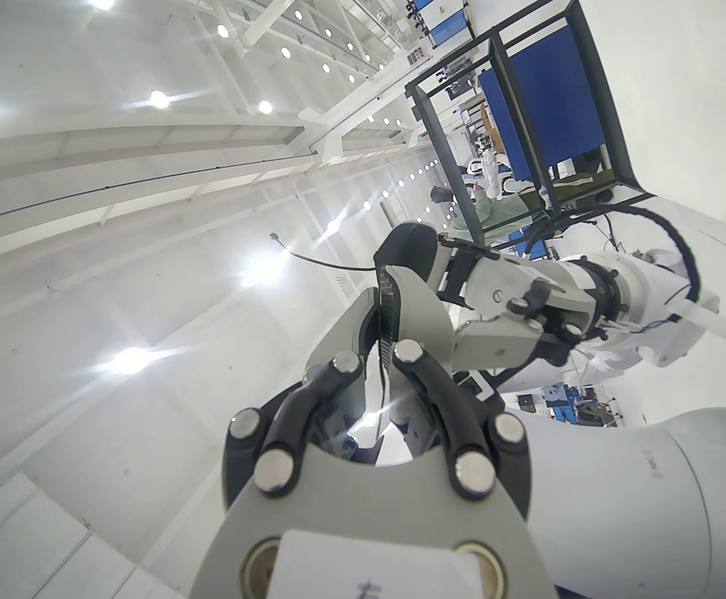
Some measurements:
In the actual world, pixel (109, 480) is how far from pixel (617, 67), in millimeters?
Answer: 5638 mm.
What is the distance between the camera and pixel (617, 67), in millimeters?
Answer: 447 mm.
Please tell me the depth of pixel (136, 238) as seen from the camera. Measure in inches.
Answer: 148.3 in.
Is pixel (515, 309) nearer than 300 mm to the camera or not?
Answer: Yes.
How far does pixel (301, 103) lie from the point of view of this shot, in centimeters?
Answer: 536.7 cm.
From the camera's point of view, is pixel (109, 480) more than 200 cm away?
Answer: Yes.
